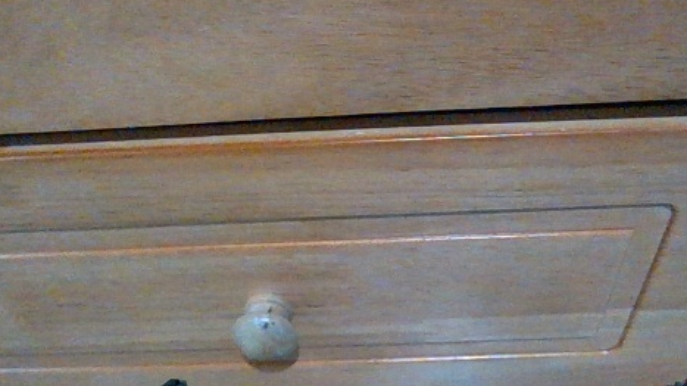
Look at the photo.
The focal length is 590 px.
(1) Camera distance of the drawer at <459, 276>? Give it in centimetres. Number only.
Solution: 22.6
(2) Camera distance of the knob at <264, 333>? Give it in centimetres. Number only.
Solution: 23.9
(3) What width must the gripper clear to close on the knob at <264, 333>? Give it in centimetres. Number only.
Solution: 2.6
